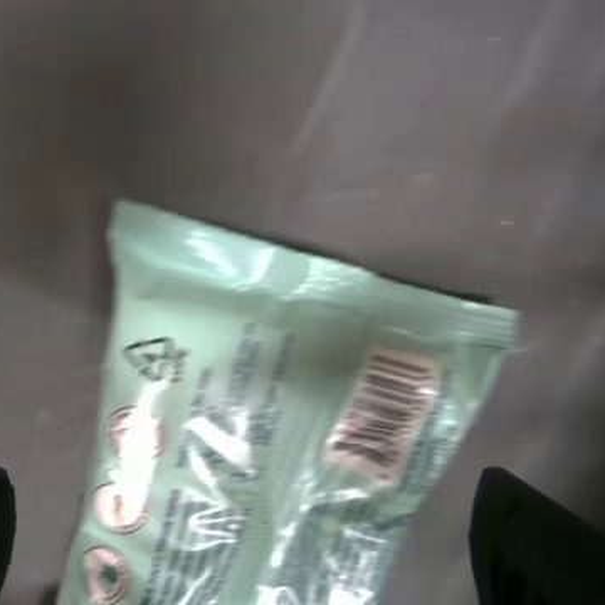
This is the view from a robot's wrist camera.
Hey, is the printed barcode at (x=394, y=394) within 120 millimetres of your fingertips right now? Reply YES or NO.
YES
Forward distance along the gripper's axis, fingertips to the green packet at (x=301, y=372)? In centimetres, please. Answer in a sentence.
In the gripper's forward direction, the gap from the tips to the green packet at (x=301, y=372) measures 3.5 centimetres.
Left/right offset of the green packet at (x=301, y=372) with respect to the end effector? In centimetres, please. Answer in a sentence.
Taken left-right from the claw, the green packet at (x=301, y=372) is located 1.6 centimetres to the right.
